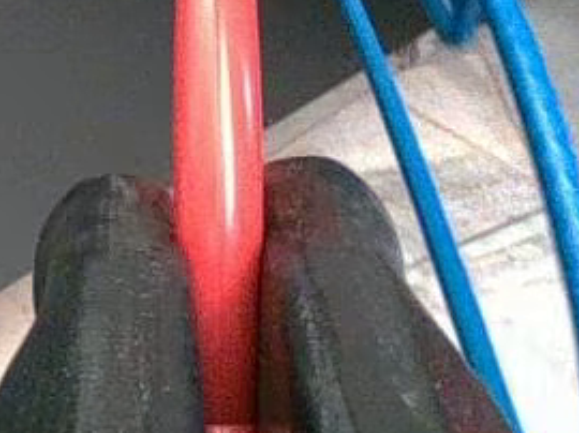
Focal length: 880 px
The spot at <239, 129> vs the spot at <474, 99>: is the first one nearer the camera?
yes
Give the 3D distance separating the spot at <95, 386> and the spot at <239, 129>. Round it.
4 centimetres
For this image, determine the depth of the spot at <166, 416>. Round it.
6 centimetres
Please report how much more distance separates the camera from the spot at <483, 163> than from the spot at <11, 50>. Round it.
63 centimetres
